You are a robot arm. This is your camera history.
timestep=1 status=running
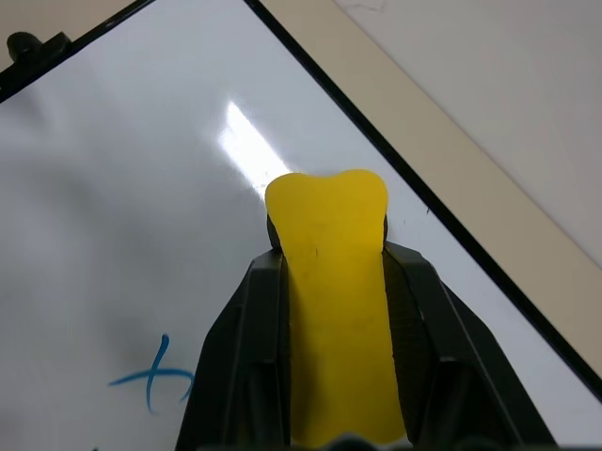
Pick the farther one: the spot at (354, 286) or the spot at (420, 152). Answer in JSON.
{"result": "spot at (420, 152)"}
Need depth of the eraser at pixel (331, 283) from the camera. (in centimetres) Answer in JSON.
{"result_cm": 9.0}
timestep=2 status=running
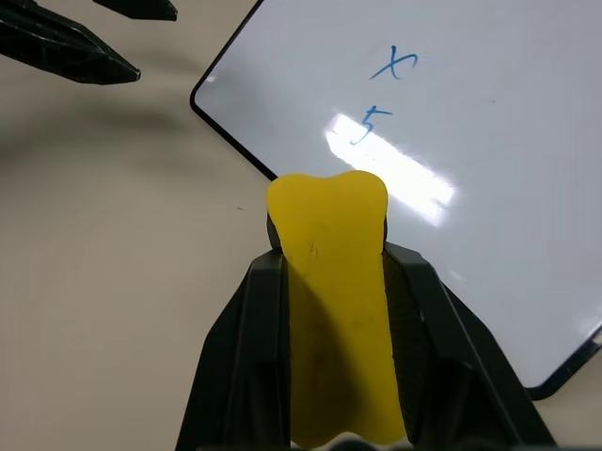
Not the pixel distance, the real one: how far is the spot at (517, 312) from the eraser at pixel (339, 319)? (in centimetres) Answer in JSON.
{"result_cm": 12.4}
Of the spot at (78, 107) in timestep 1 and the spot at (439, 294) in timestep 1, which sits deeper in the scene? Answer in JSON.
{"result": "spot at (78, 107) in timestep 1"}
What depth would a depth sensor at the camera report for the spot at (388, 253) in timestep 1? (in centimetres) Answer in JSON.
{"result_cm": 9.1}
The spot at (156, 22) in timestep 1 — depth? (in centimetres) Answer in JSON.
{"result_cm": 15.1}
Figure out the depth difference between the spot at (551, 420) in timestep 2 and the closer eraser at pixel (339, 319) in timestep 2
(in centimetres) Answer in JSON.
{"result_cm": 7.1}
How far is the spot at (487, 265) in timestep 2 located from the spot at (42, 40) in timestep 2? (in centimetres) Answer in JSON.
{"result_cm": 23.5}
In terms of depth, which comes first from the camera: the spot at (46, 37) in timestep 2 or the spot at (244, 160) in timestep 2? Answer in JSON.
{"result": "spot at (46, 37) in timestep 2"}
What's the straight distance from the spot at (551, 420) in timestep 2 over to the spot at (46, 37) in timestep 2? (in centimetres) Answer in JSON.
{"result_cm": 28.5}
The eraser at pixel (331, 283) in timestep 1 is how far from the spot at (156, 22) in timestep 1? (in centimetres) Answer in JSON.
{"result_cm": 13.2}
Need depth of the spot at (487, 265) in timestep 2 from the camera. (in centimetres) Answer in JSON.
{"result_cm": 17.8}
